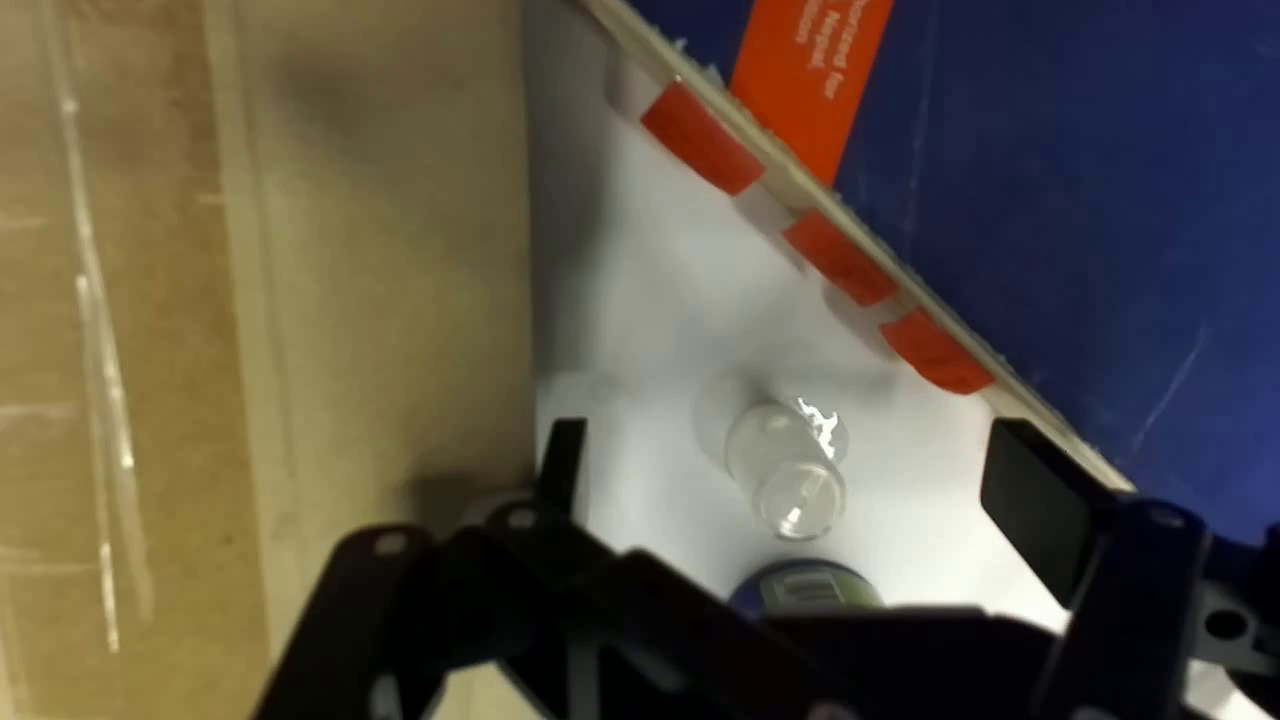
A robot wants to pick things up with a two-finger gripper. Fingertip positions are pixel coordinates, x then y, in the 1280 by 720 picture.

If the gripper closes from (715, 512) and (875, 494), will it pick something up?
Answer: Yes

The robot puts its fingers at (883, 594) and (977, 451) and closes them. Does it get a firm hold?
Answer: No

